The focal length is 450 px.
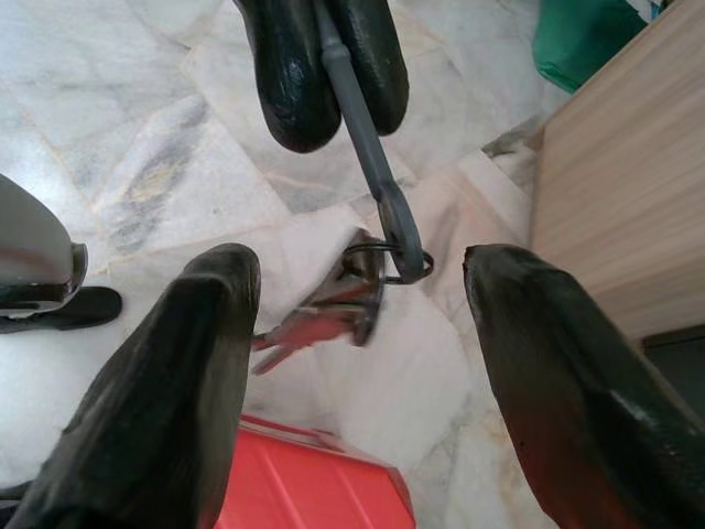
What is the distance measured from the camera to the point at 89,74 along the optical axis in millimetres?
930

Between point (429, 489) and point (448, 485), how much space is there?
1.71 inches

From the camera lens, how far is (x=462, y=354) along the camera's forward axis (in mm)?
951

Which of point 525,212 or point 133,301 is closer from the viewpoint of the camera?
point 133,301

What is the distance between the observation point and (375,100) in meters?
0.108

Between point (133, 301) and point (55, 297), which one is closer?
point (55, 297)

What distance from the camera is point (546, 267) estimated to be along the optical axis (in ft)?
0.260

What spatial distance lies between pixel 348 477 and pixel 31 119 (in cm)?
90.8

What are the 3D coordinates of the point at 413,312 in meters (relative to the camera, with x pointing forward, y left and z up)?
(0.951, -0.136, -0.115)

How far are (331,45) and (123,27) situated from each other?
3.710ft

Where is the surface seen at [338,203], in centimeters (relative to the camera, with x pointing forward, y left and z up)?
(99.2, 2.6, 12.4)

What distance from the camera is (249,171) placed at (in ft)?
3.134

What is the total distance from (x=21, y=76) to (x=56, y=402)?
0.652 meters

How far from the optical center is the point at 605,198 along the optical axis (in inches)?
32.98

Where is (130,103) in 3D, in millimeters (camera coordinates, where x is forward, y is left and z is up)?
(934, 465, 330)

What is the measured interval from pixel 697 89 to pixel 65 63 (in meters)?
1.196

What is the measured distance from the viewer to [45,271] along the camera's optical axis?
40.0cm

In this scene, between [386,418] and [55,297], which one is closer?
[55,297]

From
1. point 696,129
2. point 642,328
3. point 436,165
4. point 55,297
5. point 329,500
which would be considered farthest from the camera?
point 436,165

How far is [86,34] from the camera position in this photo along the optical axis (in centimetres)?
96.3

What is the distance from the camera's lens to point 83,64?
935mm

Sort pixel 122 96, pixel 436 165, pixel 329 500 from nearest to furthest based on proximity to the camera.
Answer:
pixel 329 500
pixel 122 96
pixel 436 165

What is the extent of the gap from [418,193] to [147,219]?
0.601m
